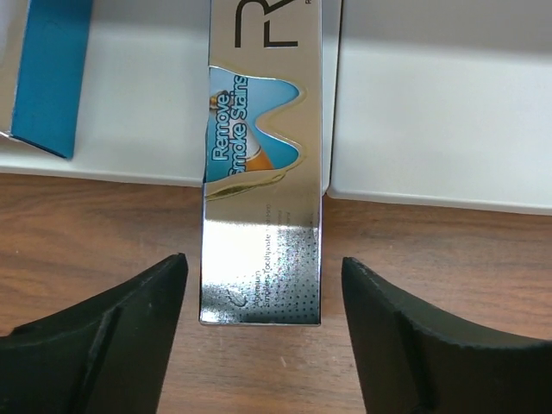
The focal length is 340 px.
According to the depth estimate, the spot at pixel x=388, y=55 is 177 mm from the camera.
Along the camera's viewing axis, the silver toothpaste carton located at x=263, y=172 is 134 mm out.
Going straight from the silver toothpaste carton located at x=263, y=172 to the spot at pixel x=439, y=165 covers 97 mm.
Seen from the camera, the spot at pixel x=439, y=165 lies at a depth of 173 mm.
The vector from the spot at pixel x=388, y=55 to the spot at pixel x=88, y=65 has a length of 161 mm.
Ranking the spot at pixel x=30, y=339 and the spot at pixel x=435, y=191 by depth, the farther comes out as the spot at pixel x=435, y=191.
